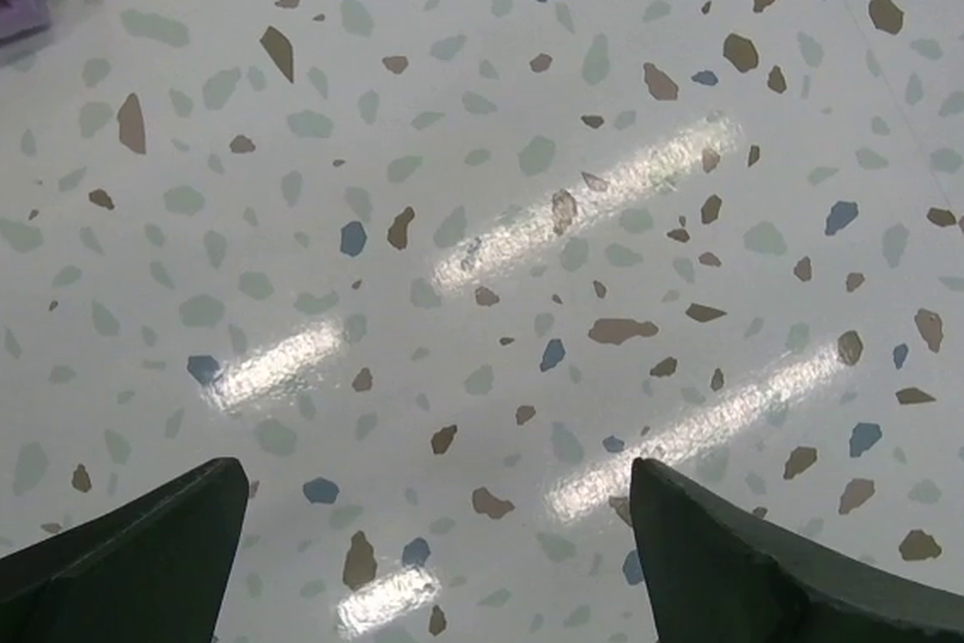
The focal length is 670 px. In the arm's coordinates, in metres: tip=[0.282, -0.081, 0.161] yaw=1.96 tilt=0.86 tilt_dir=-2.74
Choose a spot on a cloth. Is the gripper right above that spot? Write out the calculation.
Cloth: at (7, 11)
Going straight down, the gripper lands at: (452, 424)
Offset right in the image ≈ -0.185 m
Offset up in the image ≈ 0.171 m
Image right, in the arm's axes = (cos(yaw), sin(yaw)) = (cos(1.96), sin(1.96)) = (-0.379, 0.925)
Image up, in the arm's axes = (-sin(yaw), cos(yaw)) = (-0.925, -0.379)
Move = offset right × image right + offset up × image up = -0.185 × (-0.379, 0.925) + 0.171 × (-0.925, -0.379) = (-0.088, -0.236) m
Target = tip + move = (0.282, -0.081) + (-0.088, -0.236) = (0.194, -0.317) m
Distance to move = √((-0.088)² + (-0.236)²) = 0.252 m
Lined up (within 0.02 m)? 0.252 ≥ 0.02, so no
